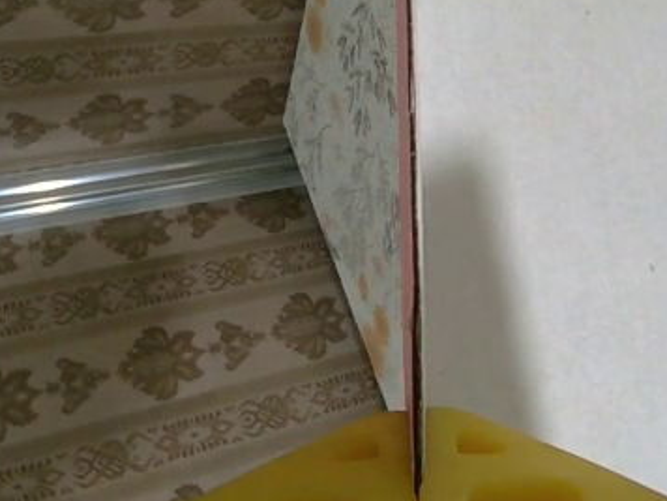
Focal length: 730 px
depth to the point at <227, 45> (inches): 25.3
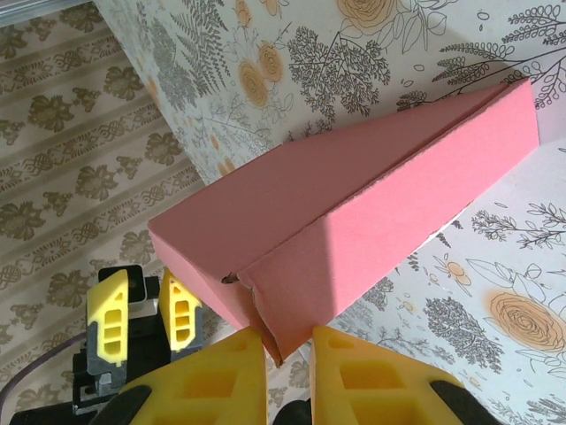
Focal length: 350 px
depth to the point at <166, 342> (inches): 11.8
